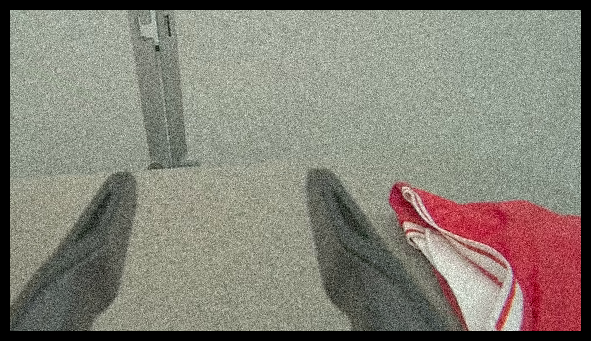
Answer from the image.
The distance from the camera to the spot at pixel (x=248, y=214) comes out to 38.5 centimeters.
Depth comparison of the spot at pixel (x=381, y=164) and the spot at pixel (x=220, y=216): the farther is the spot at pixel (x=381, y=164).
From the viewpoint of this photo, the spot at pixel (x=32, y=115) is 63.5 centimeters away.
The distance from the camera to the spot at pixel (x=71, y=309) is 6.8 centimeters.
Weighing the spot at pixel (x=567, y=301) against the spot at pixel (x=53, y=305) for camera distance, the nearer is the spot at pixel (x=53, y=305).
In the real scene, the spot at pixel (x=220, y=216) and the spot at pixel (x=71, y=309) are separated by 31.2 centimeters, point to point.
